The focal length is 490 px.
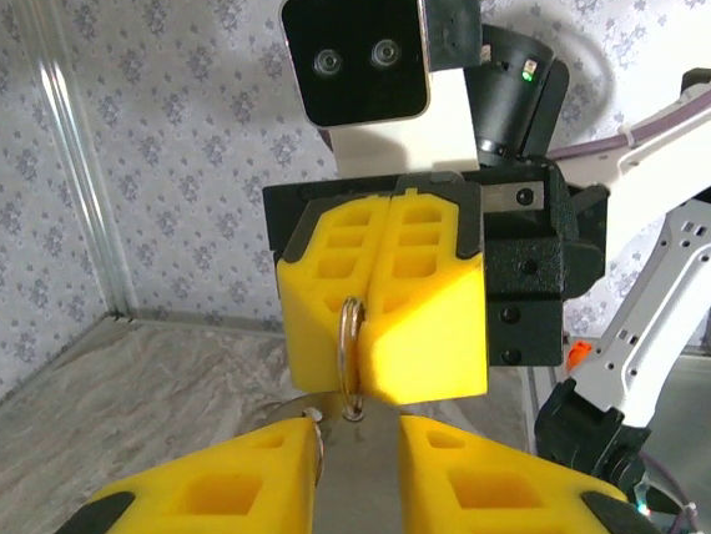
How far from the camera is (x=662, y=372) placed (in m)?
0.423

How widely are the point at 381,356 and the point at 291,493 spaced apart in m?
0.037

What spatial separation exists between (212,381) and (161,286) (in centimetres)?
29.0

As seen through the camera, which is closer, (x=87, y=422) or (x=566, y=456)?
(x=566, y=456)

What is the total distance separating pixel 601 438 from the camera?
1.366 ft

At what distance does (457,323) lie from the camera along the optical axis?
0.106 m

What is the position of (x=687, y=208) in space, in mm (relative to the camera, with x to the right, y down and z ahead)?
(275, -48, 404)

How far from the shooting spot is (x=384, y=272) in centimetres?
11.1

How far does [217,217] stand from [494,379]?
1.679 feet

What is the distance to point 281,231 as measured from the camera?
0.175 m

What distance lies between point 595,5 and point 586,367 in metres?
0.429

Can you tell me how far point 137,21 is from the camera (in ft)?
2.304

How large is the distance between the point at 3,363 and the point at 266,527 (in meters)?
0.841

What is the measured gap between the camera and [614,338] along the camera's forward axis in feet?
1.416

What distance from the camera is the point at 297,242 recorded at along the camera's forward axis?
129 mm

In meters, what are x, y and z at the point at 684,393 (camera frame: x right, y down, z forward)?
(0.438, 0.169, 0.654)

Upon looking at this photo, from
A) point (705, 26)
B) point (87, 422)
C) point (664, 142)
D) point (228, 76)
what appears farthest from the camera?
point (228, 76)

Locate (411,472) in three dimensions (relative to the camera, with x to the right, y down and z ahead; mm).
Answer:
(8, 30, 72)

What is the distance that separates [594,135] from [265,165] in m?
0.472

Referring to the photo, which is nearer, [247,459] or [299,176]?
[247,459]

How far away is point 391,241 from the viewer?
0.122 meters

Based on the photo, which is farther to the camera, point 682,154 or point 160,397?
point 160,397

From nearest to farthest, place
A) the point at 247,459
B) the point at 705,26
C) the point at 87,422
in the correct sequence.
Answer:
the point at 247,459 → the point at 705,26 → the point at 87,422
